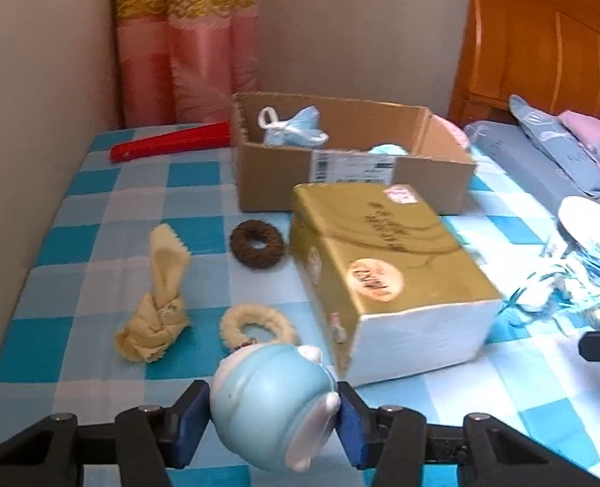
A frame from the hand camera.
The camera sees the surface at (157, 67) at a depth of 586 mm.
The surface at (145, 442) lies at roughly 79 mm from the camera.
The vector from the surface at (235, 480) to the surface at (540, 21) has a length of 1473 mm.
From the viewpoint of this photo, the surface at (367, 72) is 1202 mm away.
